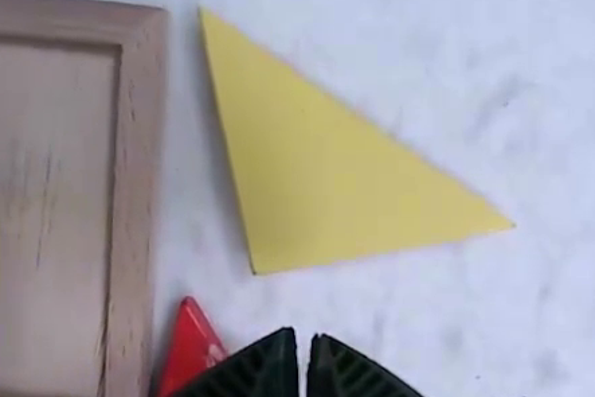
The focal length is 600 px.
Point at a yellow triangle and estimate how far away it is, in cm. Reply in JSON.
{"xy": [327, 186], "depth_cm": 15.6}
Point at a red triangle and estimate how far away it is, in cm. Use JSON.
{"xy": [190, 347], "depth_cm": 16.4}
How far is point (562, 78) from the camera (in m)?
0.160
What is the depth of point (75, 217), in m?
0.167
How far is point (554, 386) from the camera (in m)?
0.172
